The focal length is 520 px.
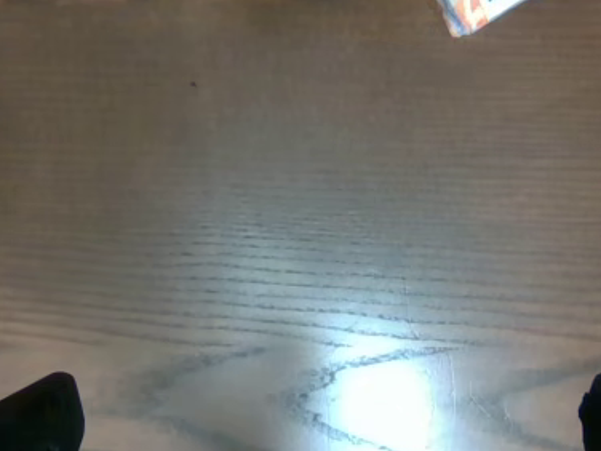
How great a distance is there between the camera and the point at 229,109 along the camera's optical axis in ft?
0.852

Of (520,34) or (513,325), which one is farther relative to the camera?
(513,325)

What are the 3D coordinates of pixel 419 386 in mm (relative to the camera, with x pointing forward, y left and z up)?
(292, -68, -91)

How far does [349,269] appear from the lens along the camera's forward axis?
277mm

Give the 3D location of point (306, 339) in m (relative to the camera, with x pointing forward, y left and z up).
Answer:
(0.289, -0.004, -0.063)

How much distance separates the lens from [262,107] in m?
0.258

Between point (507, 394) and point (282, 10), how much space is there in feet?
0.785

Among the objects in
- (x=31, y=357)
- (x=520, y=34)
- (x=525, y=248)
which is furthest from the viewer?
(x=31, y=357)

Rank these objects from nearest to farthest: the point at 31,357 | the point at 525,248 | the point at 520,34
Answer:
the point at 520,34
the point at 525,248
the point at 31,357

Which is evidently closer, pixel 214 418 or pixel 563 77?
pixel 563 77

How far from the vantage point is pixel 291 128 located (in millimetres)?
260

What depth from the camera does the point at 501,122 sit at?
0.252m

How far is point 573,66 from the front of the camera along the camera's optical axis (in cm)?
24.3

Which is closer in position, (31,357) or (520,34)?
(520,34)

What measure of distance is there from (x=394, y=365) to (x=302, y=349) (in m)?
0.052

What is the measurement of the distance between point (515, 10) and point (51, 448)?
0.249 metres

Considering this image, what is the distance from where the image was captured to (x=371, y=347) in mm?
288

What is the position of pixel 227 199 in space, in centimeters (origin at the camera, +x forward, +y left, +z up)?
(27.1, 3.7, 1.4)

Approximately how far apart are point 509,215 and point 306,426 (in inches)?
6.53

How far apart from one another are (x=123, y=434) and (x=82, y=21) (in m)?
0.230

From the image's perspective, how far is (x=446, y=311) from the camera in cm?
27.9

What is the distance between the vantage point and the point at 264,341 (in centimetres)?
29.1

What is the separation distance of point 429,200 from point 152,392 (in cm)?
19.1
